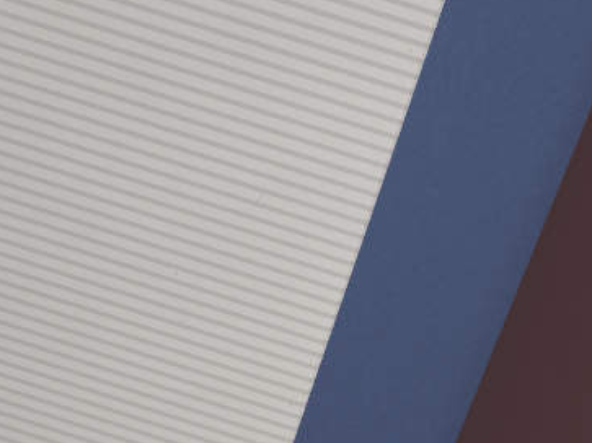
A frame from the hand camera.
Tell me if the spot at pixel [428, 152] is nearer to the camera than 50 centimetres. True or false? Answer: False.
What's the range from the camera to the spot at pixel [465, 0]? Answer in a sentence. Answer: Seen from the camera, the spot at pixel [465, 0] lies at a depth of 105.7 centimetres.
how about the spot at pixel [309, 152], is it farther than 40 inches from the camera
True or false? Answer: False.
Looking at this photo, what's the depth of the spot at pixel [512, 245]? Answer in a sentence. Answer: In camera coordinates, the spot at pixel [512, 245] has a depth of 114.0 centimetres.
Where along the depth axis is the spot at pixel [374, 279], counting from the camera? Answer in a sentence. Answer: The estimated depth of the spot at pixel [374, 279] from the camera is 117.1 centimetres.
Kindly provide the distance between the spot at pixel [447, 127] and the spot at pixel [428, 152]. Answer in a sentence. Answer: The actual distance between the spot at pixel [447, 127] and the spot at pixel [428, 152] is close to 4.6 centimetres.
